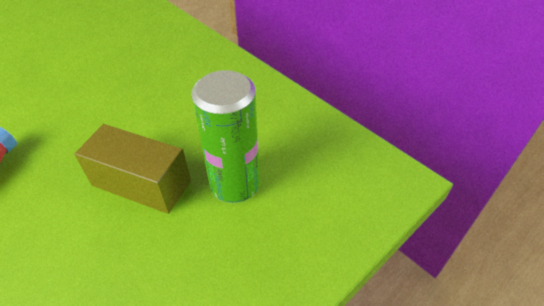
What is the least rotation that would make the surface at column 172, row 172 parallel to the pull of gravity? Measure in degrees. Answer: 1
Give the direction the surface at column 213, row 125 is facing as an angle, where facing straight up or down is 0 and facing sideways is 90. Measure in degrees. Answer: 90
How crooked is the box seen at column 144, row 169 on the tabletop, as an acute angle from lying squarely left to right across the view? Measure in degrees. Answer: 22
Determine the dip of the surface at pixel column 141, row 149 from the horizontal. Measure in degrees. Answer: 0
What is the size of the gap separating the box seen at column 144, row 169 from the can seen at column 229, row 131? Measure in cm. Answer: 2.1
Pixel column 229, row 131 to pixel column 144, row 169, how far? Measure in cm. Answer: 10.2
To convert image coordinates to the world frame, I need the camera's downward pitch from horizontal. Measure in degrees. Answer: 49
